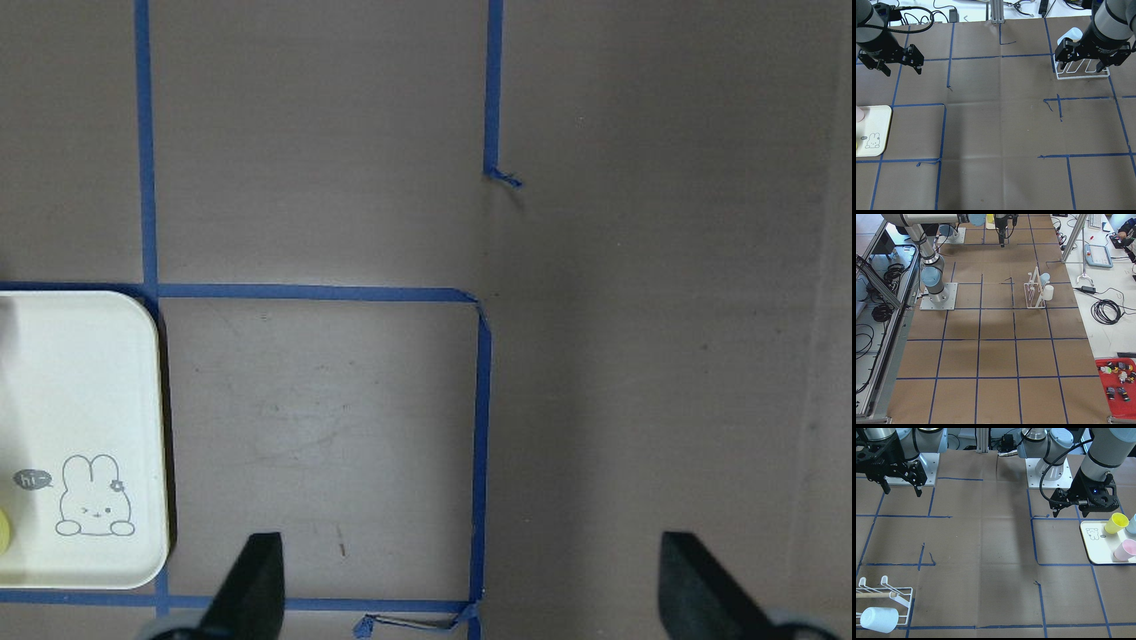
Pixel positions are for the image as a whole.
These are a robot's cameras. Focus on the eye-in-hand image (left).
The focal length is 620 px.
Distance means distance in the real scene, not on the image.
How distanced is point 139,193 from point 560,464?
0.359 metres

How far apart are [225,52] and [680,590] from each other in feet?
1.385

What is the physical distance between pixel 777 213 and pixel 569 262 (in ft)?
0.492

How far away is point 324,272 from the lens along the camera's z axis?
0.441 meters

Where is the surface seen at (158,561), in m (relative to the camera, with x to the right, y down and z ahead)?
(-0.204, 0.180, 0.465)

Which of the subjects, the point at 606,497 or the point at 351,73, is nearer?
the point at 351,73

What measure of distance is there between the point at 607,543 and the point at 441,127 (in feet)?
1.082

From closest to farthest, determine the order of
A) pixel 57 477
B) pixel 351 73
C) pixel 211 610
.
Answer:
pixel 211 610 < pixel 351 73 < pixel 57 477

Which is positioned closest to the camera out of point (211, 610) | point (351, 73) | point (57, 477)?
point (211, 610)

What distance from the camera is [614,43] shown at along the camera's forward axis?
420mm

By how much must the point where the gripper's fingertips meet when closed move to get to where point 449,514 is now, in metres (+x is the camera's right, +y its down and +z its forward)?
(0.002, 0.087, 0.304)

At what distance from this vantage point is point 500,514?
464 mm

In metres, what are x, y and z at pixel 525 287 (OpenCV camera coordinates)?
(0.069, -0.025, 0.442)

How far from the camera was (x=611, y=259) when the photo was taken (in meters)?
0.439

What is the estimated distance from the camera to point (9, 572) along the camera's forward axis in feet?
1.538

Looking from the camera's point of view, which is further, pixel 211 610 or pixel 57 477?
pixel 57 477

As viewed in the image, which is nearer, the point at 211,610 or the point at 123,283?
the point at 211,610

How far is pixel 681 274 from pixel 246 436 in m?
0.337

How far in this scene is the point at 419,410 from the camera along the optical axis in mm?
454

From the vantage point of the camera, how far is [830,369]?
450 mm

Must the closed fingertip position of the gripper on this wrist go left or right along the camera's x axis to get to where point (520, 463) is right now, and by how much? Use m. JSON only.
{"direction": "right", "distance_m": 0.055}

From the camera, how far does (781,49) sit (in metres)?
0.421

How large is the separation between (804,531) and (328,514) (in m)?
0.361

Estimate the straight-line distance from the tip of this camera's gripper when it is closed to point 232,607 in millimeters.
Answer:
68

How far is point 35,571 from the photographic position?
0.469m

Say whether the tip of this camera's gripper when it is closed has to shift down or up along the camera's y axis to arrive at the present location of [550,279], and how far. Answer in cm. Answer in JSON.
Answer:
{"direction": "up", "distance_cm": 8.8}

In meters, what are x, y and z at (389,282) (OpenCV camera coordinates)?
(-0.029, -0.029, 0.441)
